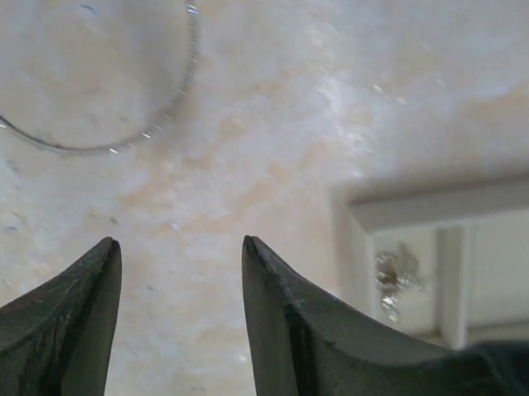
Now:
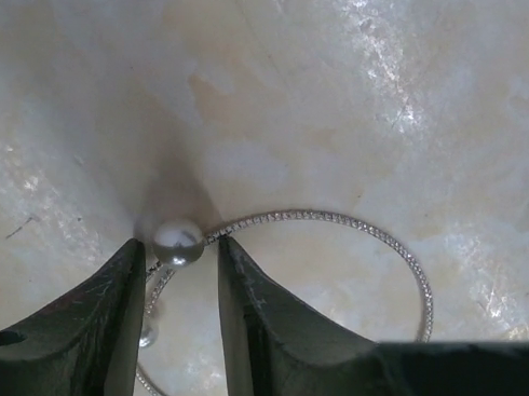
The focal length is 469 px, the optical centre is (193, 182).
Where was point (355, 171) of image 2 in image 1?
out of view
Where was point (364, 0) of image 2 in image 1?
out of view
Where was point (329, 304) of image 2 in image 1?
[119, 15]
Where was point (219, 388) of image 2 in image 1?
[23, 93]
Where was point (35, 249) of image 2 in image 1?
out of view
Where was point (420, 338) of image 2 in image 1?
[191, 72]
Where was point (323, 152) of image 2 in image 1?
out of view
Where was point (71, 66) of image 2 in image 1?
out of view
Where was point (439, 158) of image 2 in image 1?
out of view
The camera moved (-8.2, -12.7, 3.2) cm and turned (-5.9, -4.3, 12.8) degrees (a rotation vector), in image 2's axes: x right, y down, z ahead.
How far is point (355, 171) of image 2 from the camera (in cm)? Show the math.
Same point in image 1: out of view, so can't triangulate
Depth ≈ 13.8 cm
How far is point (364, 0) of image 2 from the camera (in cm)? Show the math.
Same point in image 1: out of view, so can't triangulate
Depth ≈ 11.6 cm
